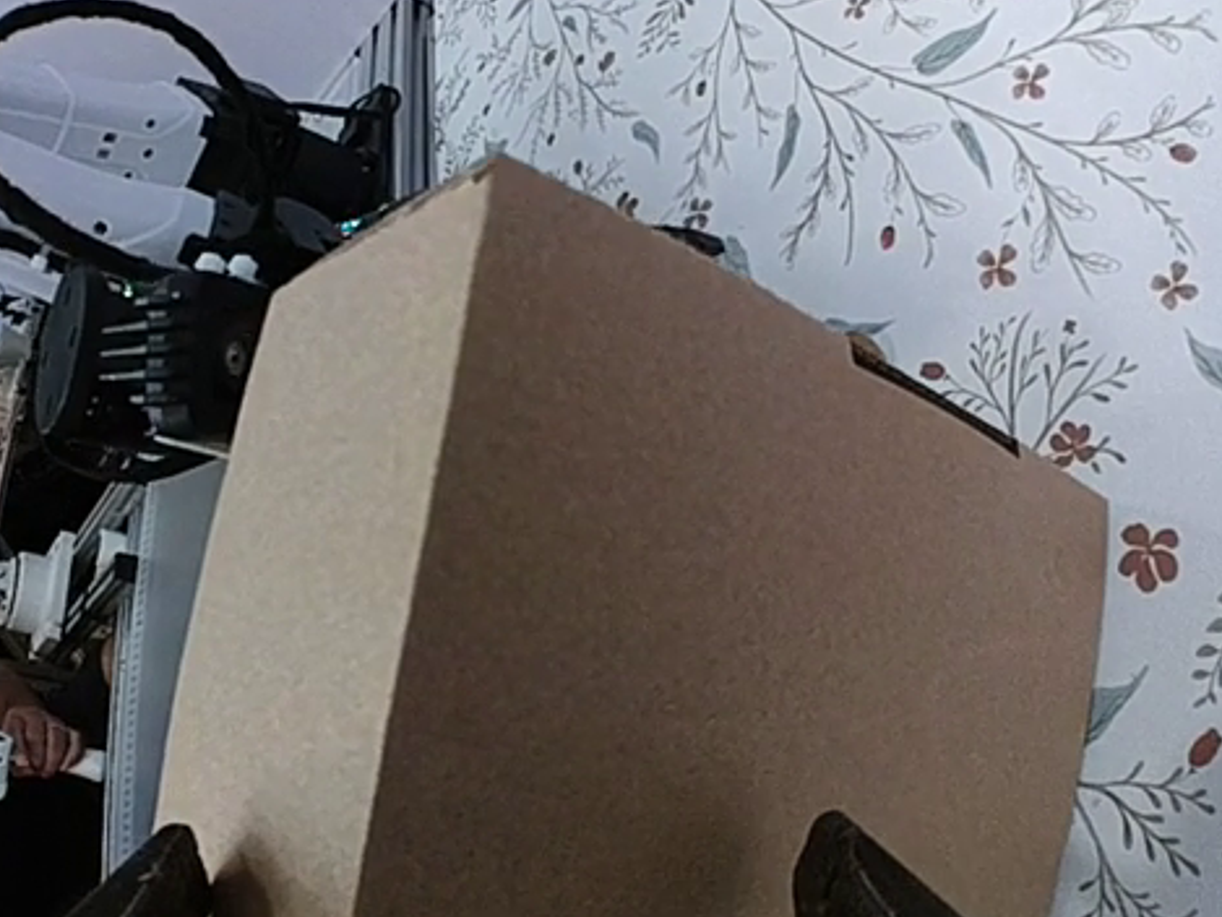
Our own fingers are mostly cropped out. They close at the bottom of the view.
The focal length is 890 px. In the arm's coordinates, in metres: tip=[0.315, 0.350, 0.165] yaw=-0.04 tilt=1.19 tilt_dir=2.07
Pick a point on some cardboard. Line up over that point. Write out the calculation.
Cardboard: at (600, 582)
Where the gripper would land: (501, 873)
Offset right in the picture ≈ 0.024 m
Offset up in the picture ≈ 0.028 m
Picture right, in the arm's axes = (cos(yaw), sin(yaw)) = (cos(-0.04), sin(-0.04)) = (0.999, -0.040)
Picture up, in the arm's axes = (-sin(yaw), cos(yaw)) = (0.040, 0.999)
Move = offset right * picture right + offset up * picture up = 0.024 * (0.999, -0.040) + 0.028 * (0.040, 0.999) = (0.025, 0.027) m
Target = tip + move = (0.315, 0.350) + (0.025, 0.027) = (0.340, 0.377) m
Distance to move = sqrt(0.025^2 + 0.027^2) = 0.037 m
Lined up to begin with (within 0.02 m)? 0.037 >= 0.02, so no
